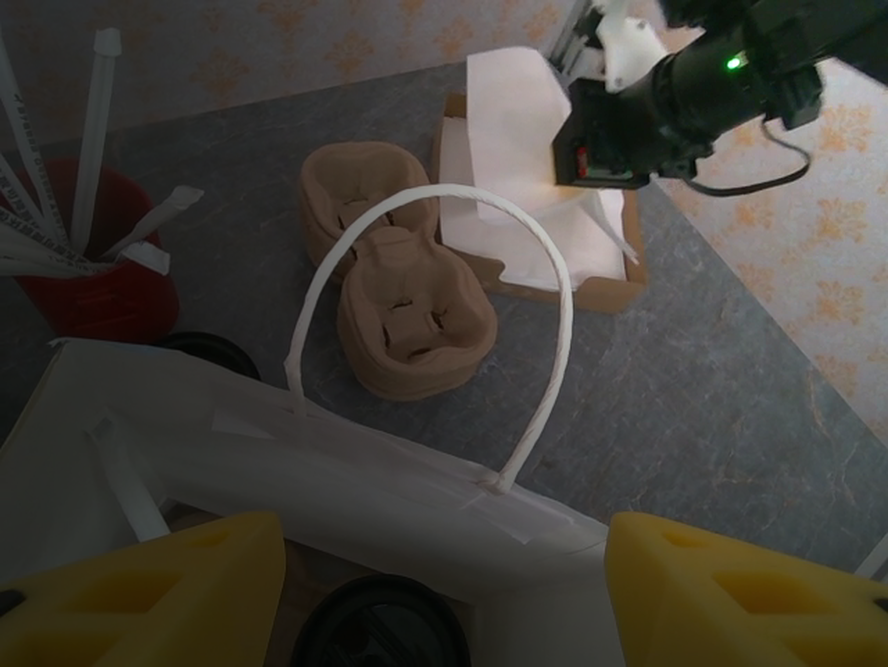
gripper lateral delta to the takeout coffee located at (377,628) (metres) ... 0.032 left
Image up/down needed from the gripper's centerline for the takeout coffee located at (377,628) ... down
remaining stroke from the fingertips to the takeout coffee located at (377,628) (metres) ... 0.107
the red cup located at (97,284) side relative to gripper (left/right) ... left
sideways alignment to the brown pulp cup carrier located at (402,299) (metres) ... 0.034 left
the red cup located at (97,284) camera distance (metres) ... 0.331
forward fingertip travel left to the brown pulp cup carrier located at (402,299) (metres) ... 0.342
